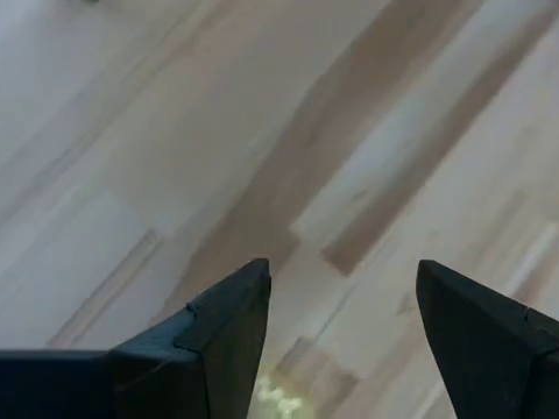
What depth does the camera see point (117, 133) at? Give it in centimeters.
21.6 centimeters

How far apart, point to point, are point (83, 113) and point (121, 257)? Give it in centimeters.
8.1 centimeters

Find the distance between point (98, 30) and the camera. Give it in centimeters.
21.7 centimeters

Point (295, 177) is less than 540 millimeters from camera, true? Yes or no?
yes

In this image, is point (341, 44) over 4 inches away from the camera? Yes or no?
yes

